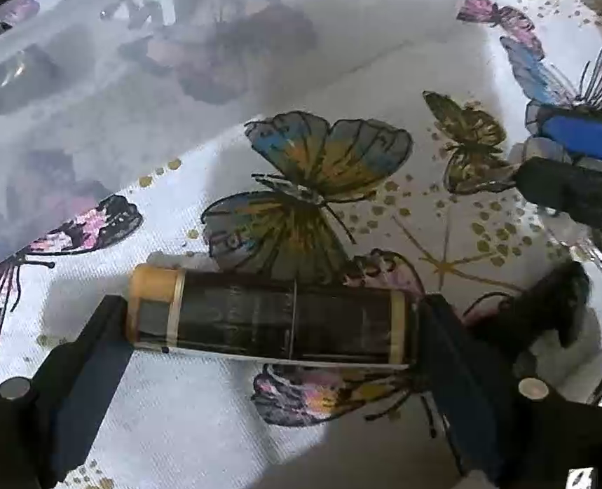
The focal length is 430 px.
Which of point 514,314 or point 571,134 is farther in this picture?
point 571,134

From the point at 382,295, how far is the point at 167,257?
6.3 cm

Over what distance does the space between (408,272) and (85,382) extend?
0.097 meters

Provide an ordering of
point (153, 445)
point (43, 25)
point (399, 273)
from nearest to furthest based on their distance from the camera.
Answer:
point (43, 25), point (153, 445), point (399, 273)

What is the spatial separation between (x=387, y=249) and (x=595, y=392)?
8.2 centimetres

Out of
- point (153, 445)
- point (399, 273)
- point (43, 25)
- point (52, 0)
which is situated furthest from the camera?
point (52, 0)

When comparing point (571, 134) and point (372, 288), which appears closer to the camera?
point (372, 288)

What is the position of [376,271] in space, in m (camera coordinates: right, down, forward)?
(0.023, 0.009, 0.133)

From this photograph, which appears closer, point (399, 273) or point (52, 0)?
point (399, 273)

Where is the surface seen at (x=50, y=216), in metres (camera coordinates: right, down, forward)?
(-0.076, -0.007, 0.116)

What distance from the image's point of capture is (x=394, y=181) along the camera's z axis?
143mm

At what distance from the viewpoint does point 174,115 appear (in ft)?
0.378

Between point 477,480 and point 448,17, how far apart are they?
0.571ft

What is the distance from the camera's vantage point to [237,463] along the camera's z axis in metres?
0.109

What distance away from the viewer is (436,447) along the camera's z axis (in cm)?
11.5

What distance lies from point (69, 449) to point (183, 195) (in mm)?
85

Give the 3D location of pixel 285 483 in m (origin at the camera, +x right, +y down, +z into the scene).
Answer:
(-0.003, 0.068, 0.108)

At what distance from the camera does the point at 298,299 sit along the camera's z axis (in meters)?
0.115

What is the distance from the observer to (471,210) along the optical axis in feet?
0.474

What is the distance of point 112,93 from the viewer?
0.298 ft

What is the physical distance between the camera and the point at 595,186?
0.119 metres

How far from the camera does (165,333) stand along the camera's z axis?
10.8 centimetres

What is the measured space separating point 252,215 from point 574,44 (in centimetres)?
19.8
